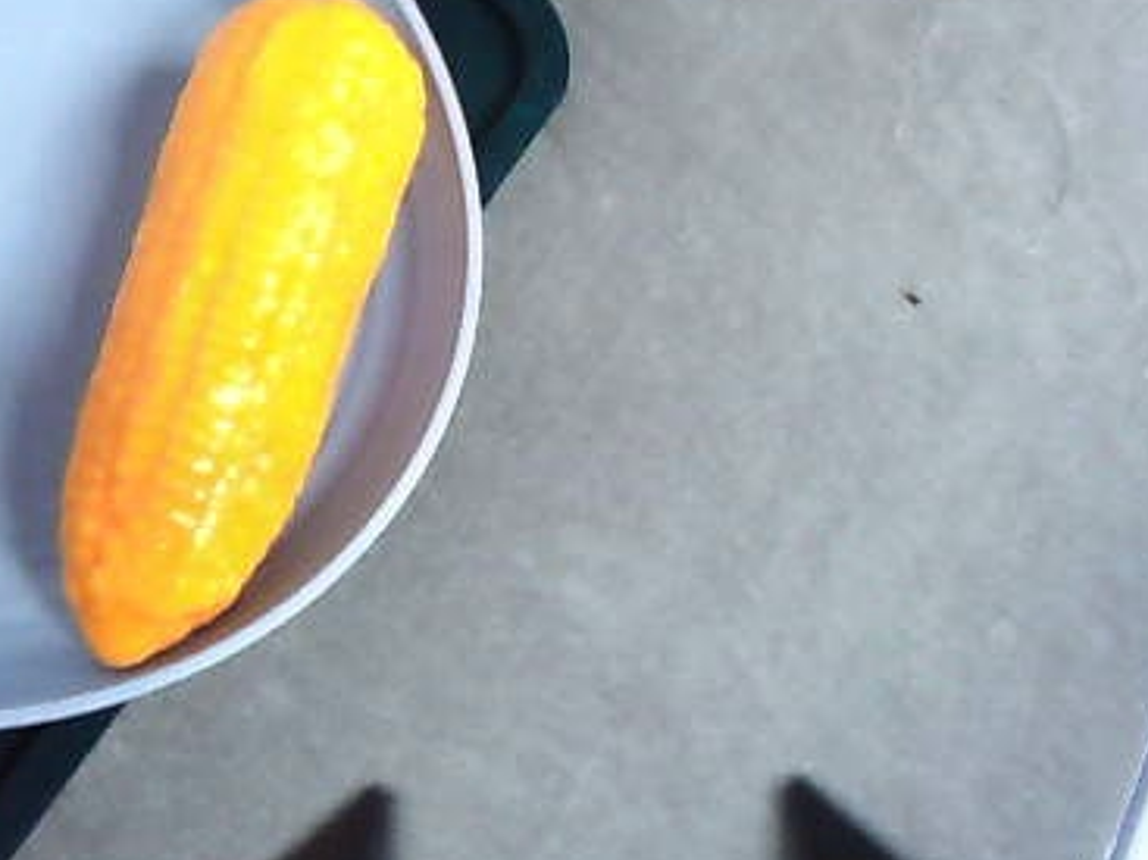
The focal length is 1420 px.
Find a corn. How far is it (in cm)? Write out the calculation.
Position in the image: (245, 320)
Endpoints: (116, 293), (341, 368)
Span in pixels = sqrt((341 - 116)^2 + (368 - 293)^2) = 237 px
Actual span ≈ 4.3 cm
Distance from the camera = focal length * actual span / span in pixels = 1420 * 4.3 / 237 = 25.8 cm
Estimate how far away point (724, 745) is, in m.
0.34
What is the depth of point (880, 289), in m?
0.39
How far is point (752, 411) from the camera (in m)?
0.36
